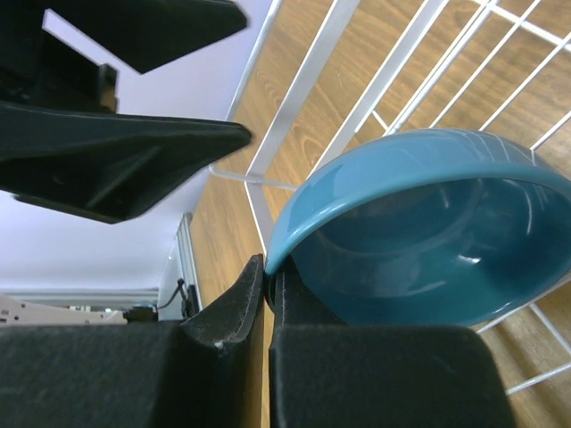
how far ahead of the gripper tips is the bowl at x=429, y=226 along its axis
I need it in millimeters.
24
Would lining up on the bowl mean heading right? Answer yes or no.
Yes.
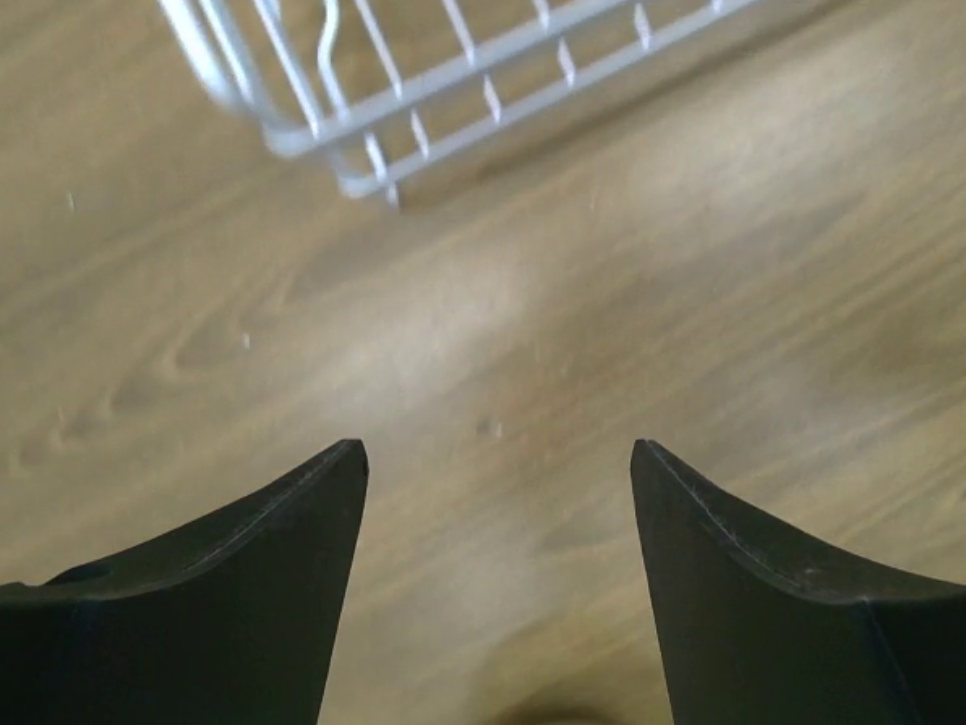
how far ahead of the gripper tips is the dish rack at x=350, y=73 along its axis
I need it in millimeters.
175
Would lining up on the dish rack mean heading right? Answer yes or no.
No.
